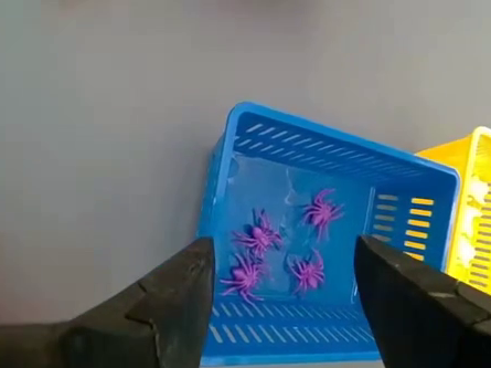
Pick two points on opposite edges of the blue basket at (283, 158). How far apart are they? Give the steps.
Actual size ≈ 11.3 cm
Edges: (301, 362), (342, 132)
Apparent size = √((342 − 301)² + (362 − 132)²) = 234 px
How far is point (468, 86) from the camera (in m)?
0.301
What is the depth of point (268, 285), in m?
0.224
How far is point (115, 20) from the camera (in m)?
0.181
